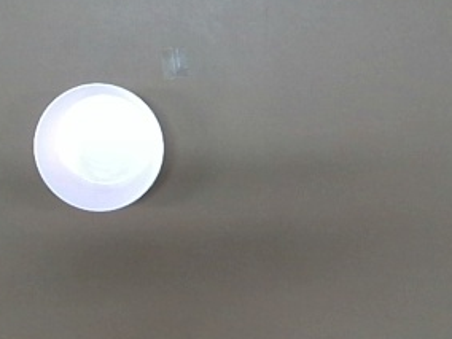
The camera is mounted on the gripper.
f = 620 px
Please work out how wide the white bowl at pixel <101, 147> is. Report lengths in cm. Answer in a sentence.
The width of the white bowl at pixel <101, 147> is 12.2 cm.
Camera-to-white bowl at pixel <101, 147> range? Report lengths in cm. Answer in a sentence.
Measured from the camera, the white bowl at pixel <101, 147> is 60.6 cm away.
